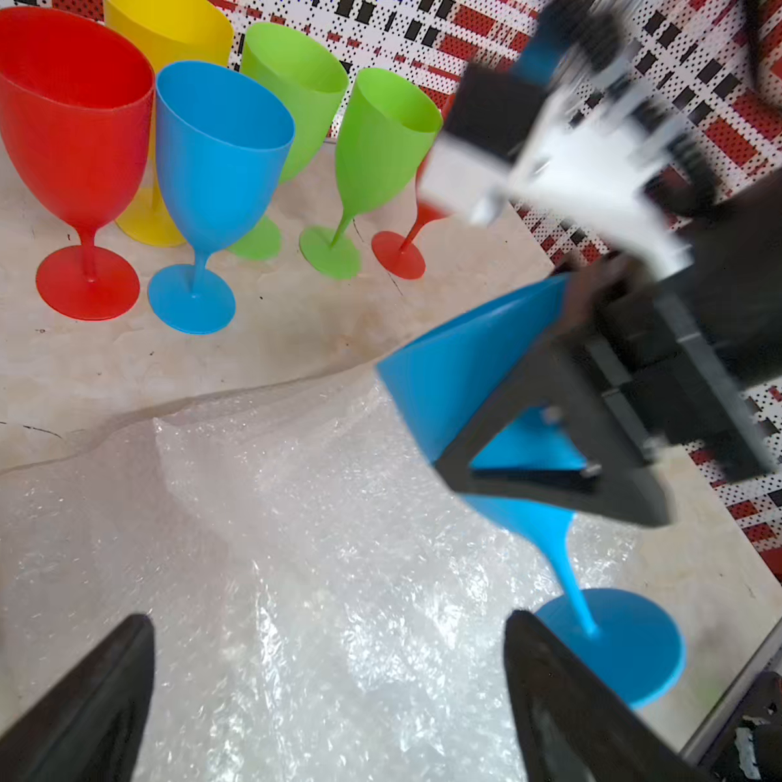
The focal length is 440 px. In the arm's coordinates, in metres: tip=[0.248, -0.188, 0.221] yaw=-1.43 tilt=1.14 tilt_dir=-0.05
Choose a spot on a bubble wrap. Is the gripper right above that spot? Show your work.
Bubble wrap: pixel (374, 614)
Spot straight below the gripper: (188, 693)
Offset right in the picture ~ 0.117 m
Offset up in the picture ~ 0.044 m
Picture right, in the arm's axes = (cos(yaw), sin(yaw)) = (cos(-1.43), sin(-1.43)) = (0.140, -0.990)
Picture up, in the arm's axes = (-sin(yaw), cos(yaw)) = (0.990, 0.140)
Move = offset right * picture right + offset up * picture up = 0.117 * (0.140, -0.990) + 0.044 * (0.990, 0.140) = (0.060, -0.110) m
New position = tip + move = (0.248, -0.188) + (0.060, -0.110) = (0.308, -0.298) m
Length of the move = sqrt(0.060**2 + (-0.110)**2) = 0.125 m
Lined up (within 0.02 m)? 0.125 >= 0.02, so no
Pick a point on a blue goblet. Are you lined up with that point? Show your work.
Blue goblet: pixel (222, 123)
Spot straight below the gripper: (188, 693)
Offset right in the picture ~ -0.052 m, after correcting for the viewing angle (in raw pixels, the point is right of the landing spot)
Offset up in the picture ~ 0.306 m
Picture right, in the arm's axes = (cos(yaw), sin(yaw)) = (cos(-1.43), sin(-1.43)) = (0.140, -0.990)
Picture up, in the arm's axes = (-sin(yaw), cos(yaw)) = (0.990, 0.140)
Move = offset right * picture right + offset up * picture up = -0.052 * (0.140, -0.990) + 0.306 * (0.990, 0.140) = (0.296, 0.094) m
New position = tip + move = (0.248, -0.188) + (0.296, 0.094) = (0.544, -0.094) m
Length of the move = sqrt(0.296**2 + 0.094**2) = 0.311 m
Lined up (within 0.02 m)? 0.311 >= 0.02, so no
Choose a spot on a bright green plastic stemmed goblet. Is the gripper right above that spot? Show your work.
Bright green plastic stemmed goblet: pixel (391, 123)
Spot straight below the gripper: (188, 693)
Offset right in the picture ~ 0.070 m
Offset up in the picture ~ 0.347 m
Picture right, in the arm's axes = (cos(yaw), sin(yaw)) = (cos(-1.43), sin(-1.43)) = (0.140, -0.990)
Picture up, in the arm's axes = (-sin(yaw), cos(yaw)) = (0.990, 0.140)
Move = offset right * picture right + offset up * picture up = 0.070 * (0.140, -0.990) + 0.347 * (0.990, 0.140) = (0.353, -0.021) m
New position = tip + move = (0.248, -0.188) + (0.353, -0.021) = (0.601, -0.209) m
Length of the move = sqrt(0.353**2 + (-0.021)**2) = 0.354 m
Lined up (within 0.02 m)? 0.354 >= 0.02, so no
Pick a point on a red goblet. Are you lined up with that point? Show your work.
Red goblet: pixel (70, 79)
Spot straight below the gripper: (188, 693)
Offset right in the picture ~ -0.142 m
Offset up in the picture ~ 0.282 m
Picture right, in the arm's axes = (cos(yaw), sin(yaw)) = (cos(-1.43), sin(-1.43)) = (0.140, -0.990)
Picture up, in the arm's axes = (-sin(yaw), cos(yaw)) = (0.990, 0.140)
Move = offset right * picture right + offset up * picture up = -0.142 * (0.140, -0.990) + 0.282 * (0.990, 0.140) = (0.259, 0.180) m
New position = tip + move = (0.248, -0.188) + (0.259, 0.180) = (0.507, -0.008) m
Length of the move = sqrt(0.259**2 + 0.180**2) = 0.315 m
Lined up (within 0.02 m)? 0.315 >= 0.02, so no
